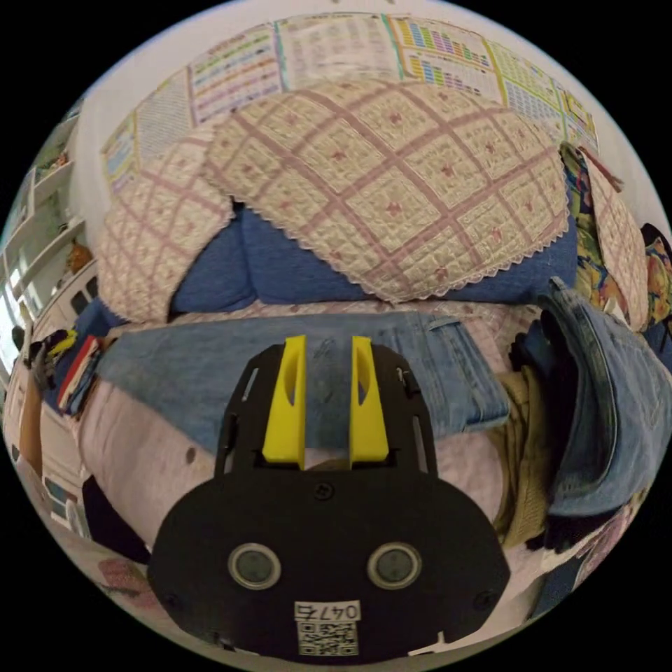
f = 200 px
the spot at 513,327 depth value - 34.7 centimetres
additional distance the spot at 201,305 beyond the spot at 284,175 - 17.0 centimetres
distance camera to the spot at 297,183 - 30.5 centimetres
